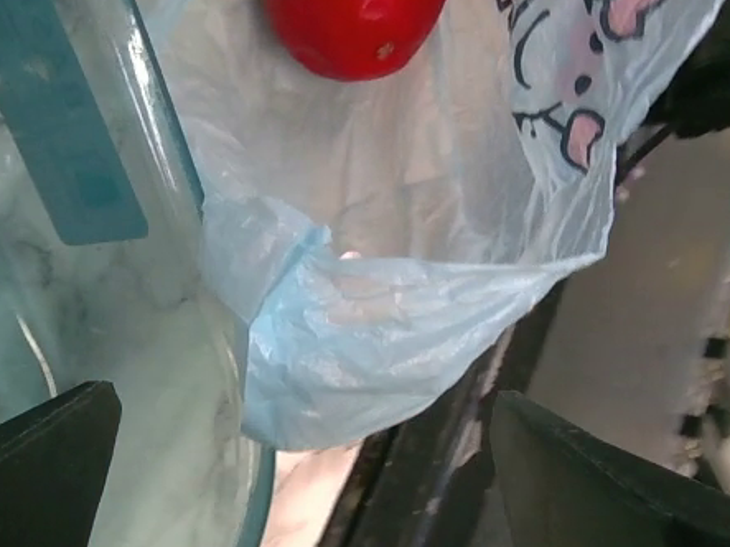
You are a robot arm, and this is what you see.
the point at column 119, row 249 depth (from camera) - 24.7 centimeters.
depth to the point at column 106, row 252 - 24.2 centimeters.
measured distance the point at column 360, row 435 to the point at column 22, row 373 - 13.5 centimeters.
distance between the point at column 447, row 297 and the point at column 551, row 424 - 5.4 centimeters.
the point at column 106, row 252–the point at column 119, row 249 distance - 0.6 centimeters.
